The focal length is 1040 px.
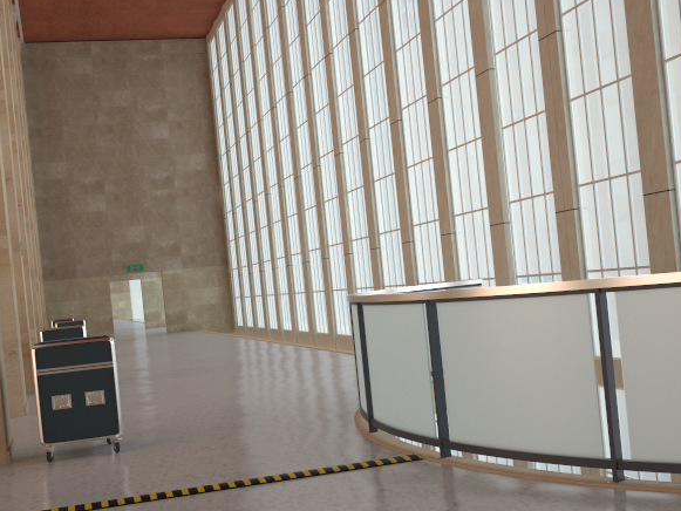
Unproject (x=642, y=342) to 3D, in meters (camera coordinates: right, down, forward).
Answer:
(2.52, 0.73, 8.54)

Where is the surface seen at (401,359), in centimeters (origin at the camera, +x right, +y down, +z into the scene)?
(69, 117, 1160)

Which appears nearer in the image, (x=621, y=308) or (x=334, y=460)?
(x=621, y=308)

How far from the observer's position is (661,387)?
332 inches

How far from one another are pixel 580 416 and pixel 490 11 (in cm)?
1600

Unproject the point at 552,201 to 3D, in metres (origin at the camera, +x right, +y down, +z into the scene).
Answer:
(4.38, -1.12, 21.31)

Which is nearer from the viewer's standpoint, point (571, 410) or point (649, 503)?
point (649, 503)

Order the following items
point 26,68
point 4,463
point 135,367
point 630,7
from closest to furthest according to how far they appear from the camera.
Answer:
point 4,463
point 630,7
point 135,367
point 26,68

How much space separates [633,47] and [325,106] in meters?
21.1

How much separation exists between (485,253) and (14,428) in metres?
11.7

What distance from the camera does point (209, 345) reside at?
1636 inches

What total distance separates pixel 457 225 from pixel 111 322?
37.9m

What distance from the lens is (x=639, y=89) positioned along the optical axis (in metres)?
17.6

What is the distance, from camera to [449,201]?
87.4ft

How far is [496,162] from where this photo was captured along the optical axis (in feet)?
77.1

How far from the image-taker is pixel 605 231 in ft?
63.4

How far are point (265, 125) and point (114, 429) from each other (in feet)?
118

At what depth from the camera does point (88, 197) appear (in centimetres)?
6050

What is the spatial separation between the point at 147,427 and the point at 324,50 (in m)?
23.1

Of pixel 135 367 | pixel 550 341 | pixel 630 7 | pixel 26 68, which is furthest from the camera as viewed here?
pixel 26 68

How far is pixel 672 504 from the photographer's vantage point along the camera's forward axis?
7.87m

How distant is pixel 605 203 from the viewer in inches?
758

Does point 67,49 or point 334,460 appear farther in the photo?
point 67,49
